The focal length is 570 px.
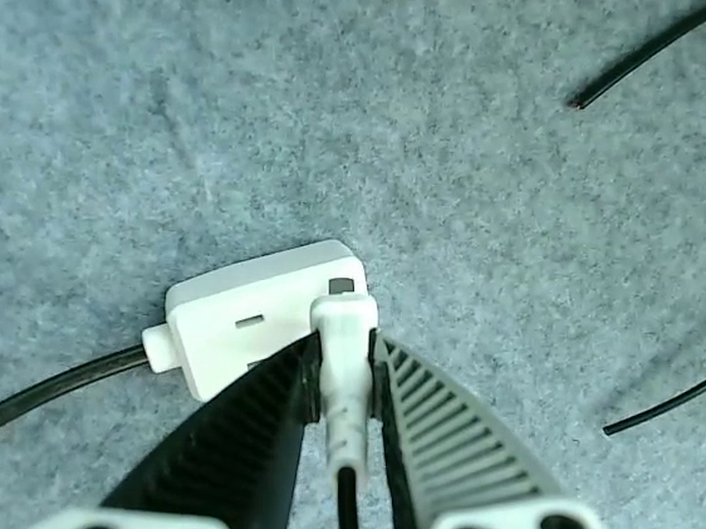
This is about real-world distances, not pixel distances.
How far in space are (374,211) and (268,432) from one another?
0.254 feet

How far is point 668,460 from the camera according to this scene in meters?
0.230

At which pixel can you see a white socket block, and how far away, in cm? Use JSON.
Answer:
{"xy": [255, 316], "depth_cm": 14.3}

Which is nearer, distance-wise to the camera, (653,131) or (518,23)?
(518,23)

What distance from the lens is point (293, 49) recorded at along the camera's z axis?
0.140 meters

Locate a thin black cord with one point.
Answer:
(347, 523)

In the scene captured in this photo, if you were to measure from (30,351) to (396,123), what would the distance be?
0.110 meters

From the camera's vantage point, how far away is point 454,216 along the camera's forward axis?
0.548 feet

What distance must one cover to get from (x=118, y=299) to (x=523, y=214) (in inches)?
4.64

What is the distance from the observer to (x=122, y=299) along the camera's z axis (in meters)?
0.145

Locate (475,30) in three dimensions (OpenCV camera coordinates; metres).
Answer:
(0.033, -0.062, 0.152)

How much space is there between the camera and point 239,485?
8.6 cm

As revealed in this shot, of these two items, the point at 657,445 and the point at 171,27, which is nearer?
the point at 171,27

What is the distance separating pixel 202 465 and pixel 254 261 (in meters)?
0.069

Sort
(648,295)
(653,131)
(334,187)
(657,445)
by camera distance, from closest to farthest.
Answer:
(334,187)
(653,131)
(648,295)
(657,445)

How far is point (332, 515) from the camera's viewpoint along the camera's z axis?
7.35 inches

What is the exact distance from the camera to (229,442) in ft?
0.312

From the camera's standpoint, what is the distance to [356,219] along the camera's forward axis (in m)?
0.158

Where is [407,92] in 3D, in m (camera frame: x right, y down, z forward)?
(0.015, -0.046, 0.151)
